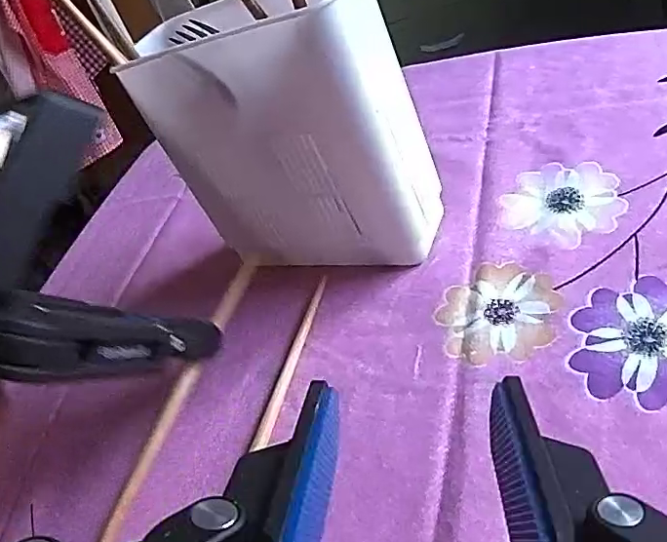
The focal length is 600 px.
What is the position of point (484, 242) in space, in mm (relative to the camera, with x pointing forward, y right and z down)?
(322, 82, -16)

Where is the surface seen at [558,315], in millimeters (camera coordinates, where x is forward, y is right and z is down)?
(268, 105, 21)

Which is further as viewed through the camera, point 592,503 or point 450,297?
point 450,297

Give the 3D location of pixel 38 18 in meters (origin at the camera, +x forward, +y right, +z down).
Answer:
(1.140, -0.674, -0.550)

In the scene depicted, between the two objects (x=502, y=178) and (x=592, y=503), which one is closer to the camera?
(x=592, y=503)

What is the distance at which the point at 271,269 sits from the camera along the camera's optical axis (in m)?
0.38

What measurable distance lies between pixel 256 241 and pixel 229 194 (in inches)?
1.54

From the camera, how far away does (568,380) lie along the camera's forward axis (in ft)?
0.79

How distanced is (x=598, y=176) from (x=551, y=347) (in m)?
0.12

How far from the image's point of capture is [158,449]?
1.015ft

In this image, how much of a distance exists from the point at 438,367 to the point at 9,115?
0.698 feet

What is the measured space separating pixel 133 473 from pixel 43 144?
0.19m

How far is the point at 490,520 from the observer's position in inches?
8.37

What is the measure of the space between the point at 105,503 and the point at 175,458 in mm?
51

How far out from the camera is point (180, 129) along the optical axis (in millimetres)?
311

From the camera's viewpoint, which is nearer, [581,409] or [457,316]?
[581,409]

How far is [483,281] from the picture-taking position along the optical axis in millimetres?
303

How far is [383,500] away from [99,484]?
0.558 ft

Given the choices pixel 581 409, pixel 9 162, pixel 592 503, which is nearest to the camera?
pixel 592 503

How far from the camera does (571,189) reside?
12.70 inches

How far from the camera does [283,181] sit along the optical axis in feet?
1.03

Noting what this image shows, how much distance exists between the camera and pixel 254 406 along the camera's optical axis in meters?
0.30

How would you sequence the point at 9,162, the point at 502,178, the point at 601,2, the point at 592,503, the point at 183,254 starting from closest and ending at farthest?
1. the point at 592,503
2. the point at 9,162
3. the point at 502,178
4. the point at 183,254
5. the point at 601,2
